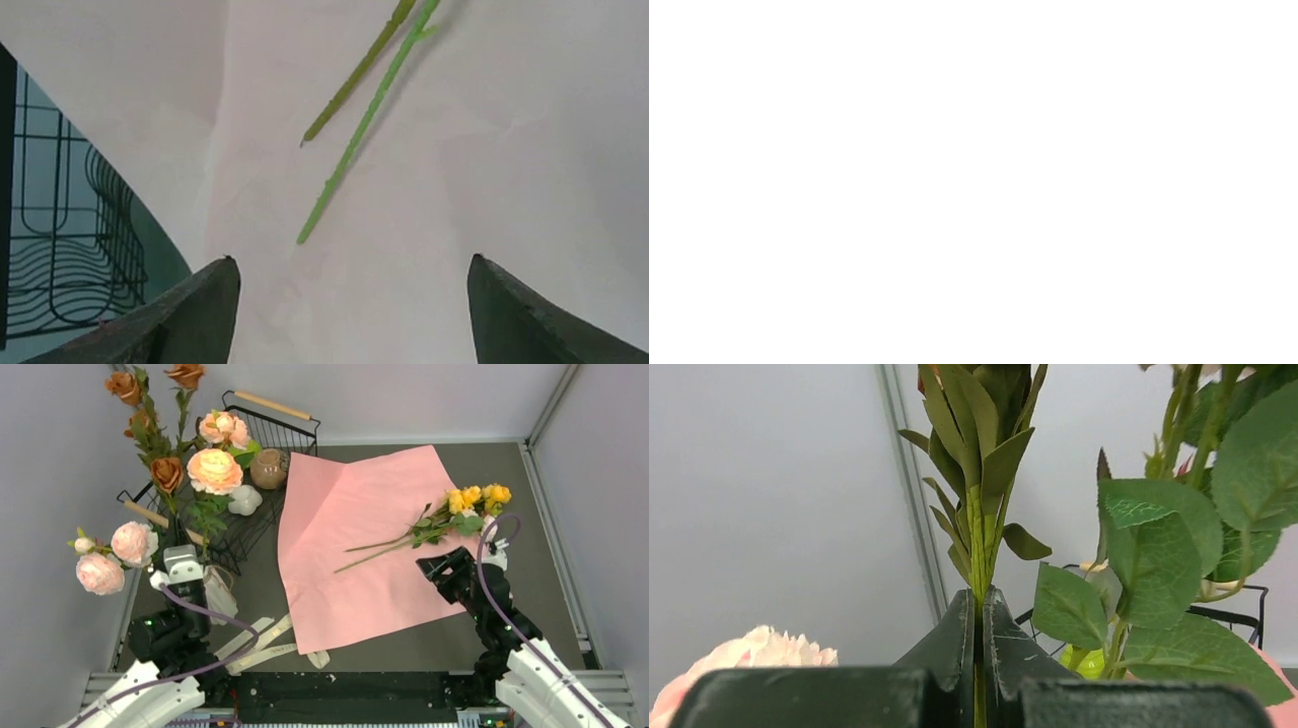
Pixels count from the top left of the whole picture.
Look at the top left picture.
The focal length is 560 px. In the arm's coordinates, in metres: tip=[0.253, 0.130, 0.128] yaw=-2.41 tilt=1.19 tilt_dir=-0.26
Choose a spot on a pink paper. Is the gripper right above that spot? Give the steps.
Pink paper: at (625, 132)
Where the gripper would land: (591, 250)
Error right in the picture ≈ 0.015 m
Error up in the picture ≈ 0.045 m
Picture right, in the arm's axes = (cos(yaw), sin(yaw)) = (cos(-2.41), sin(-2.41)) = (-0.744, -0.668)
Picture up, in the arm's axes = (-sin(yaw), cos(yaw)) = (0.668, -0.744)
Move = error right × picture right + error up × picture up = 0.015 × (-0.744, -0.668) + 0.045 × (0.668, -0.744) = (0.019, -0.043) m
New position = tip + move = (0.253, 0.130) + (0.019, -0.043) = (0.272, 0.087) m
Distance to move = √(0.019² + (-0.043)²) = 0.047 m
Lined up (within 0.02 m)? 0.047 ≥ 0.02, so no
